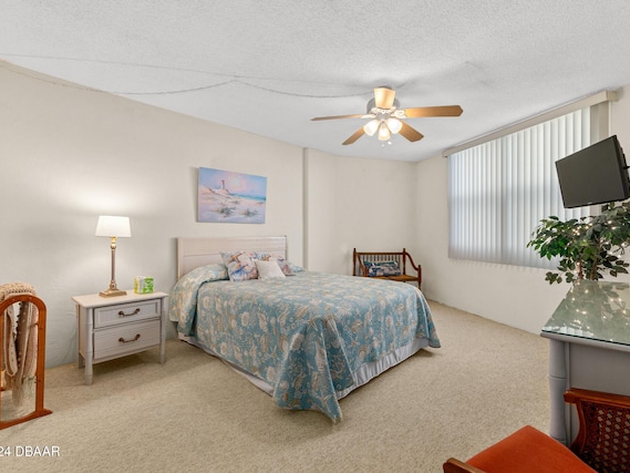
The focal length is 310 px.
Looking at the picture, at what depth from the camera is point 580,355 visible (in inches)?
43.2

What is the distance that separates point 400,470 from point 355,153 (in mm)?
4649

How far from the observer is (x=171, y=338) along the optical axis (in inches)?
146

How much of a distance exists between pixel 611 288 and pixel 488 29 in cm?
192

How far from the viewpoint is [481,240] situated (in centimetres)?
465

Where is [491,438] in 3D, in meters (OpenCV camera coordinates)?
(1.07, 1.22, 1.87)

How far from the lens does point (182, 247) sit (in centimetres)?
373

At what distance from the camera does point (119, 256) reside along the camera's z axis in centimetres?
333

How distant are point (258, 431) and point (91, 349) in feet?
5.27

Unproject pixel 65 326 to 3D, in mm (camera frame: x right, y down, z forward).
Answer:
(-2338, 843, 3027)

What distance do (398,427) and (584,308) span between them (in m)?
1.29

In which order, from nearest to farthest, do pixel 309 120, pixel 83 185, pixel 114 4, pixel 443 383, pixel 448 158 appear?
pixel 114 4, pixel 443 383, pixel 83 185, pixel 309 120, pixel 448 158

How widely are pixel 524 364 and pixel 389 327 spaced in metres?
1.37

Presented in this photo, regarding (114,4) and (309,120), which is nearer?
(114,4)

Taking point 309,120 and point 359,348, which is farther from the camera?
point 309,120

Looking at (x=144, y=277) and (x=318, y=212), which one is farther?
(x=318, y=212)

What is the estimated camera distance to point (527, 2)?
1845 mm

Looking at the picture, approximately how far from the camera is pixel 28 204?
2825mm

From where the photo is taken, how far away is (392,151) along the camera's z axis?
5.25 metres

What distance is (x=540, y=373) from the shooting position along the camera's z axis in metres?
2.71

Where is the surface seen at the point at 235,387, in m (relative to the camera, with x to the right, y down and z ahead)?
(-0.64, 1.22, 2.57)

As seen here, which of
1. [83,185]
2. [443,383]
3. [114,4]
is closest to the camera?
[114,4]

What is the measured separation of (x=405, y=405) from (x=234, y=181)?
129 inches
